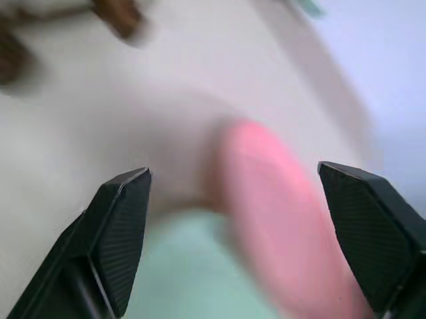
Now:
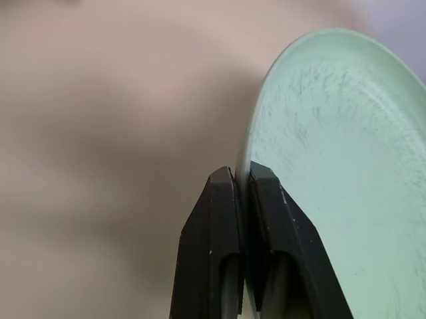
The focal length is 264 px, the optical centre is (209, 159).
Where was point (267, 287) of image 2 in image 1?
on the gripper
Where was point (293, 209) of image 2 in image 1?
on the gripper
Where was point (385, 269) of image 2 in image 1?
out of view
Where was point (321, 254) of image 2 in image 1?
on the gripper
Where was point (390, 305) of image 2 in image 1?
out of view
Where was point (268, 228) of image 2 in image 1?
on the gripper
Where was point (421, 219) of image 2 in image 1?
out of view
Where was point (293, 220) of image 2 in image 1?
on the gripper
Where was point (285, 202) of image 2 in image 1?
on the gripper
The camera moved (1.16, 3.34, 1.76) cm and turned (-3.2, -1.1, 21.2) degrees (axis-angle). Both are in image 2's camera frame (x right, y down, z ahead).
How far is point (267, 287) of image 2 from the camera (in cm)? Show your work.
Match in image 1: it moves with the camera, so can't triangulate
Depth ≈ 6.4 cm
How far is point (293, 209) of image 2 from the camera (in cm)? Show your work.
Match in image 1: it moves with the camera, so can't triangulate
Depth ≈ 7.0 cm
